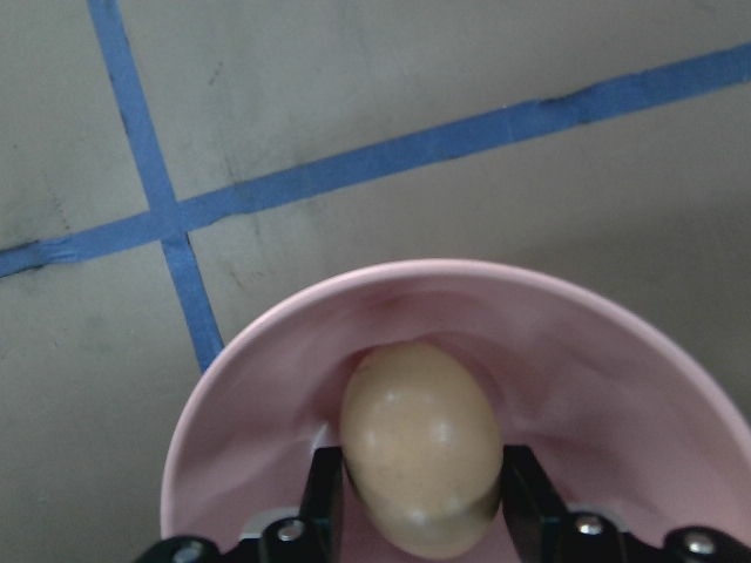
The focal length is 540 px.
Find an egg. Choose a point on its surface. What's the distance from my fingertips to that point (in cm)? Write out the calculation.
Where the fingertips would meet: at (420, 478), depth ≈ 16.0 cm
Egg: at (418, 425), depth ≈ 13.7 cm
Forward = object depth - fingertip depth = 13.7 - 16.0 = -2.3 cm
Right of the fingertips ≈ -0.2 cm
Down from the fingertips ≈ -2.2 cm
Total distance = √(forward² + right² + down²) = √((-2.3)² + (-0.2)² + (-2.2)²) = 3.2 cm
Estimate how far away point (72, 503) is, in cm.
20.4
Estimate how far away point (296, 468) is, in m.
0.17
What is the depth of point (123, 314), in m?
0.19
